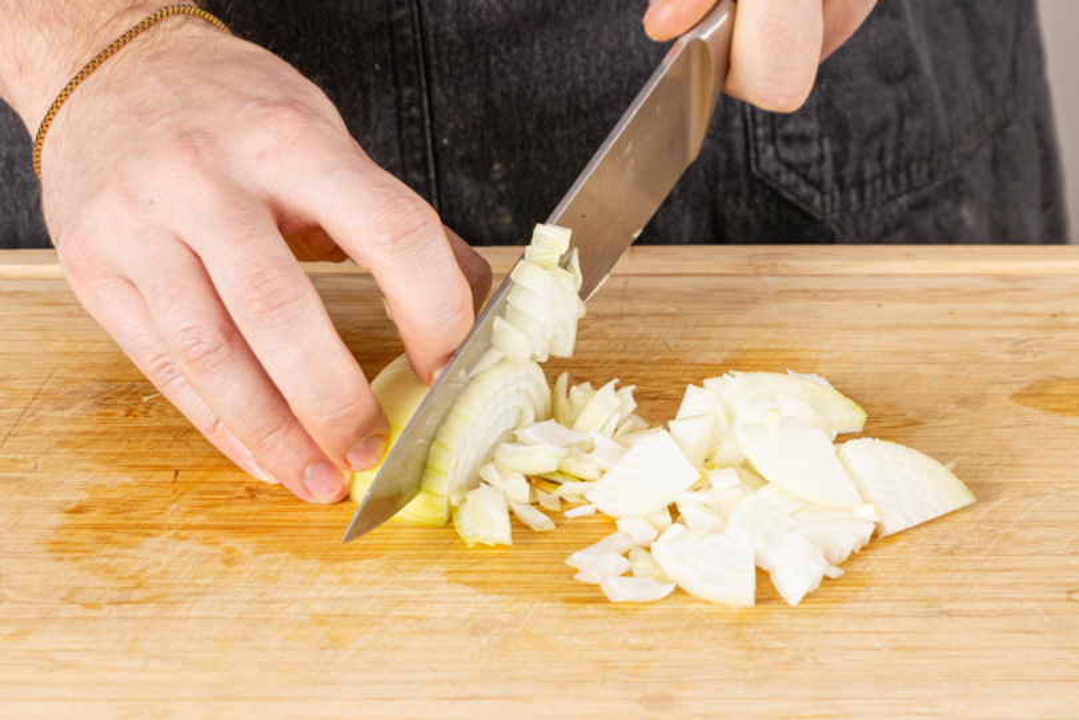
1. What gripper opening do I need for the chopped onion @ 902,484, in cm? Format: JSON
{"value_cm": 3.2}
2. Camera distance of the chopped onion @ 902,484, in cm? Format: JSON
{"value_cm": 44.2}
